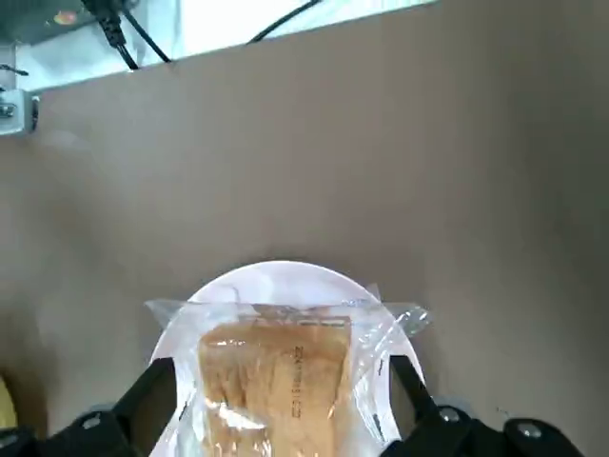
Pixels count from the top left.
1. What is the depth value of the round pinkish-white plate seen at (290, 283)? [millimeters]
258
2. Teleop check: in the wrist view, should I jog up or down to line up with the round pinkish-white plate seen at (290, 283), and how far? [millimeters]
up: 6
